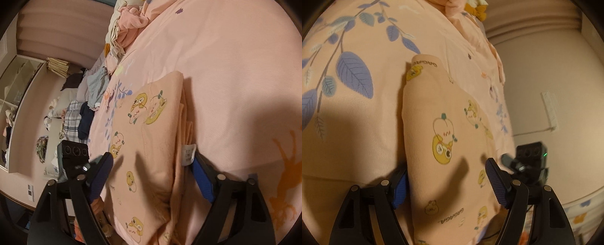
Query: If I'm looking through this camera, how far away is the bed located at (358, 132) in cm? Return JSON.
Result: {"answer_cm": 7}
Query: Distance of the spot at pixel (488, 220) from the lens in cm? Return JSON.
Result: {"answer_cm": 15}
Query: Looking at this photo, what's the depth of the spot at pixel (472, 155) in cm? Return JSON.
Result: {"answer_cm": 14}
Query: Depth of the spot at pixel (406, 146) from the viewer in cm? Return JSON.
Result: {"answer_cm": 9}
Query: What's nearer the camera in this picture, the spot at pixel (352, 121) or the spot at pixel (385, 46)? Return JSON.
Result: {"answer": "spot at pixel (352, 121)"}
Query: How far does the camera sit from the spot at pixel (384, 42) in cm? Return JSON.
Result: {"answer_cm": 9}
Query: How far away from the viewer does the spot at pixel (391, 176) sit in cm? Return JSON.
Result: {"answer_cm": 8}
Query: Q: distance between the spot at pixel (352, 121) and the bed located at (358, 132) in cm? Return JSON.
Result: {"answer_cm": 1}
